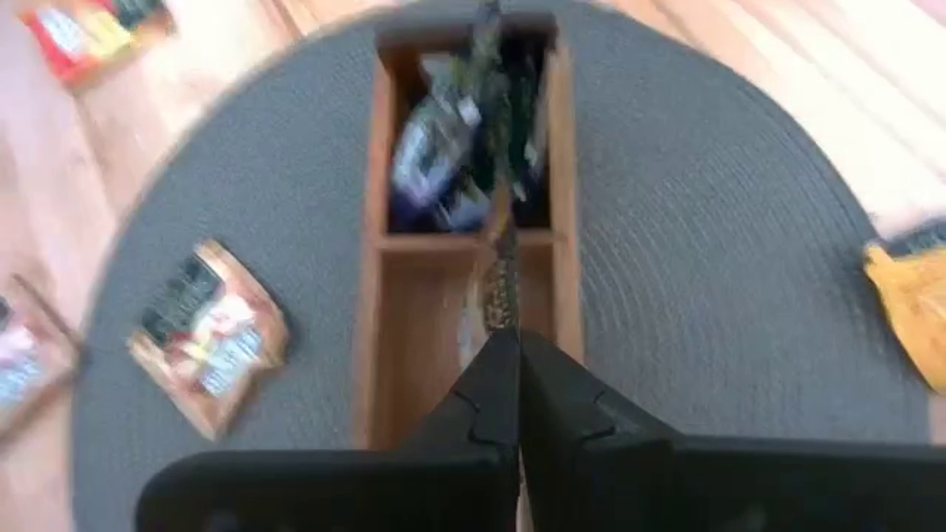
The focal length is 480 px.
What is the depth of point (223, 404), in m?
0.212
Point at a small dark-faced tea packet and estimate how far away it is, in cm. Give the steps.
Position in the image: (209, 340)
Endpoints: (162, 388), (262, 289)
Size in the image = sqrt((262 - 162)^2 + (388 - 289)^2) = 141 px
Real size: about 6.4 cm
Distance from the camera = focal length * real size / size in the image = 480 * 6.4 / 141 = 21.8 cm
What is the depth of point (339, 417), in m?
0.211
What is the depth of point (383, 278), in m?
0.177
